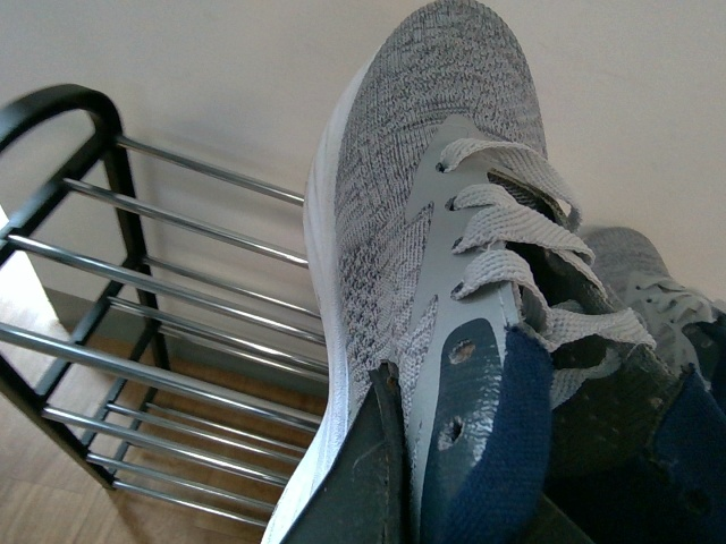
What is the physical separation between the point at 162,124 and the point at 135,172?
0.239 feet

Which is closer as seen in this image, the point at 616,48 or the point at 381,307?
the point at 381,307

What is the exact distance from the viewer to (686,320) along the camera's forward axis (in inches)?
10.08

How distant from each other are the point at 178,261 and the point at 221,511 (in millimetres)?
392

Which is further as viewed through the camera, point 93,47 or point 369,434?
point 93,47

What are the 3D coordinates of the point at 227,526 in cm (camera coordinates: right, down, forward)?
(-20.8, 38.2, 69.2)

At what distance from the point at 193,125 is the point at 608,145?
328 mm

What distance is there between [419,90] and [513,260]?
0.291ft

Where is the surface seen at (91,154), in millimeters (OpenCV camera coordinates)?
(-193, -88, 319)

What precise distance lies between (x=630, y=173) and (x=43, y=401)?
0.516m

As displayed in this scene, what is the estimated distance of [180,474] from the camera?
0.685 m

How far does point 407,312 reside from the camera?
93 millimetres

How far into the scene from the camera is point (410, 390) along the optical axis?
0.264 feet

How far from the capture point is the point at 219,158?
1.309 feet

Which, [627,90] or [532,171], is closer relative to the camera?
[532,171]

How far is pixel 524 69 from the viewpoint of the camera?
164 millimetres

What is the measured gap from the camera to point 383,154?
0.438 ft

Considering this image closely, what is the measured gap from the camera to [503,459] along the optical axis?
0.062 meters

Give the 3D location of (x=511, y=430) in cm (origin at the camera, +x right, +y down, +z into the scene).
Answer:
(2.1, 2.2, 6.4)

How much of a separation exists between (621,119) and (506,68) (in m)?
0.206

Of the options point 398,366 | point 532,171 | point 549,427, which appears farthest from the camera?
point 532,171

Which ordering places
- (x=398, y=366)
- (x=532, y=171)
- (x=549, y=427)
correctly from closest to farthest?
(x=549, y=427) → (x=398, y=366) → (x=532, y=171)

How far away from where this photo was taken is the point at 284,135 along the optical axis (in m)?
0.370
